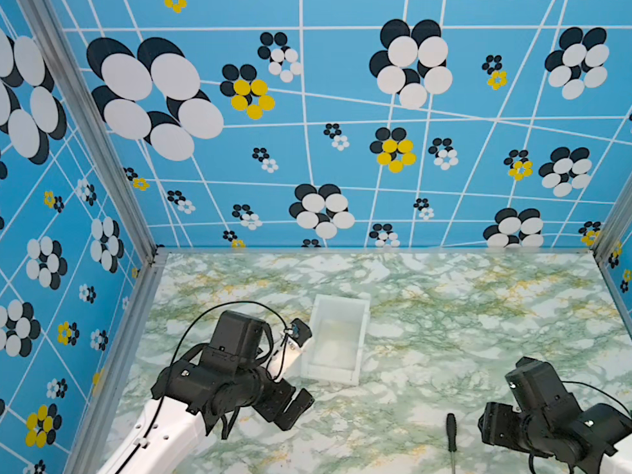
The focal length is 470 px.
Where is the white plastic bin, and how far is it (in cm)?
(339, 323), 107.8 cm
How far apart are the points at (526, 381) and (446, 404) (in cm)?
32.8
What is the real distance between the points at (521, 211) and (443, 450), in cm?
62.7
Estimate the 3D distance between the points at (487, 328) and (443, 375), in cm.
16.6
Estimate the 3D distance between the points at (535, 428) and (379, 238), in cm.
69.6
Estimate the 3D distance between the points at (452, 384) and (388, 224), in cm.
44.4
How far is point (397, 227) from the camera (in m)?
1.222
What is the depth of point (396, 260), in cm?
120.7
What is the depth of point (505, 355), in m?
1.033
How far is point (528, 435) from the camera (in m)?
0.677
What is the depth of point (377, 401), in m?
0.962
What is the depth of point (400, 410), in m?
0.950
